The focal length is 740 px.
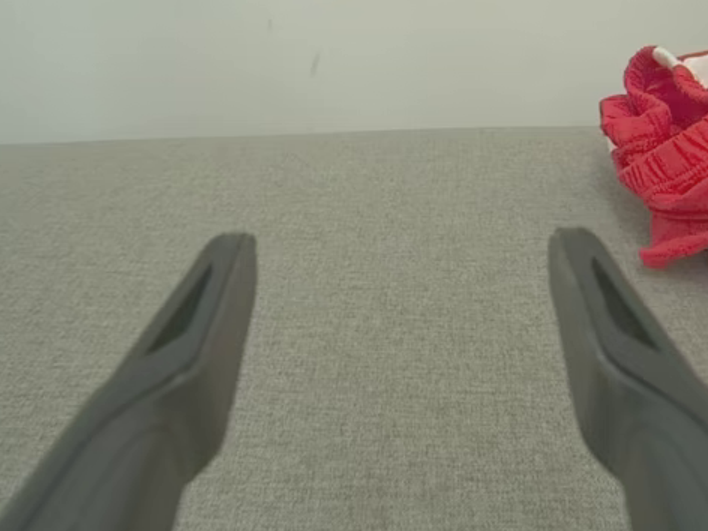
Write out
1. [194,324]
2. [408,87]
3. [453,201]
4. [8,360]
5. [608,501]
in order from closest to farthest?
[194,324], [608,501], [8,360], [453,201], [408,87]

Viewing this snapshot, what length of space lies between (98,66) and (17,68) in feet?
0.246

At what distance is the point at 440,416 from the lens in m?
0.249

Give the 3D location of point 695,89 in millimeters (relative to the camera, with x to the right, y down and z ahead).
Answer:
(161, -83, 327)

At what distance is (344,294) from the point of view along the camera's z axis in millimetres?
307

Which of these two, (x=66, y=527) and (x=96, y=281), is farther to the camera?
(x=96, y=281)

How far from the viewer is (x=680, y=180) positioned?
28.4 cm

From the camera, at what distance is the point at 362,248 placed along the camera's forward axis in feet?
1.105

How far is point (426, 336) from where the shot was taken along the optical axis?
0.282 m

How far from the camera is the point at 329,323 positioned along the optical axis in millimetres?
293

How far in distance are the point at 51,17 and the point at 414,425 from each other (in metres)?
0.551

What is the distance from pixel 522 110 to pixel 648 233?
12.55 inches

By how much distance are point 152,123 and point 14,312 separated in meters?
0.394

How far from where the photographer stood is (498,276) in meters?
0.308

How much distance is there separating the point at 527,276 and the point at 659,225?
0.062 m

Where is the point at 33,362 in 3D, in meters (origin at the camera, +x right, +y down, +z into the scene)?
(-0.119, 0.036, 0.289)

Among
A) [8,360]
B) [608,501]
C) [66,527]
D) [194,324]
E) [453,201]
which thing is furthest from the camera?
[453,201]

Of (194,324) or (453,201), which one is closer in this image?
(194,324)

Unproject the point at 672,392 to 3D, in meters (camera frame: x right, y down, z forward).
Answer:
(0.035, 0.014, 0.078)

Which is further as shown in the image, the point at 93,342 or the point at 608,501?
the point at 93,342

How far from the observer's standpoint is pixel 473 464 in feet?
0.759

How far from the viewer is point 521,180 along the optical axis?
38.6 cm

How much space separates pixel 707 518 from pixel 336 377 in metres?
0.207
